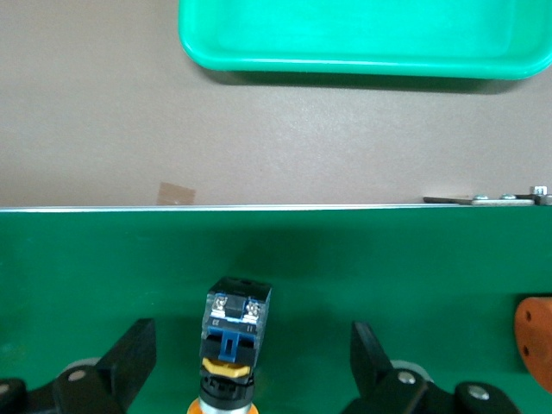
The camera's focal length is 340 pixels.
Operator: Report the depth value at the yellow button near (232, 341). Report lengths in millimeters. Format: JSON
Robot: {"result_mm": 150}
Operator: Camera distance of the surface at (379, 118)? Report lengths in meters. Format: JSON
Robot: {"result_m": 0.246}
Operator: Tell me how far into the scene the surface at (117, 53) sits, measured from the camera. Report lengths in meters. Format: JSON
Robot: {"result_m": 0.260}
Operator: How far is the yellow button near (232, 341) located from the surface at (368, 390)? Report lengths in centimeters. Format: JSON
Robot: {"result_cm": 6.2}
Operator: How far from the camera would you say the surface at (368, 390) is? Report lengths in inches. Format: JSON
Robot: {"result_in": 4.6}
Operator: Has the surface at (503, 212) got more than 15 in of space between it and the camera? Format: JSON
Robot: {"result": false}
